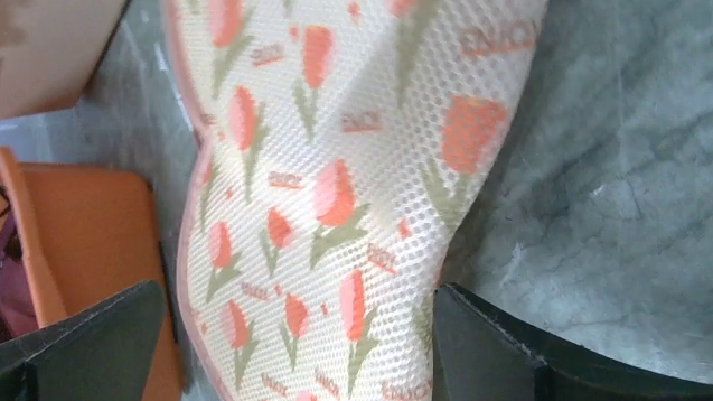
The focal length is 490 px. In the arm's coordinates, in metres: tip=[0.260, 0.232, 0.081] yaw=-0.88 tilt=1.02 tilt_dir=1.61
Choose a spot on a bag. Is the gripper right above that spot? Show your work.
Bag: at (2, 290)
Going straight down, the gripper lands at: (378, 266)
Error right in the picture ≈ -0.371 m
Error up in the picture ≈ -0.121 m
Picture right, in the arm's axes = (cos(yaw), sin(yaw)) = (cos(-0.88), sin(-0.88)) = (0.637, -0.771)
Picture up, in the arm's axes = (-sin(yaw), cos(yaw)) = (0.771, 0.637)
Move = error right × picture right + error up × picture up = -0.371 × (0.637, -0.771) + (-0.121) × (0.771, 0.637) = (-0.330, 0.209) m
Goal = tip + move = (0.260, 0.232) + (-0.330, 0.209) = (-0.070, 0.441) m
Distance to move = √((-0.330)² + 0.209²) = 0.391 m
Lined up (within 0.02 m)? 0.391 ≥ 0.02, so no
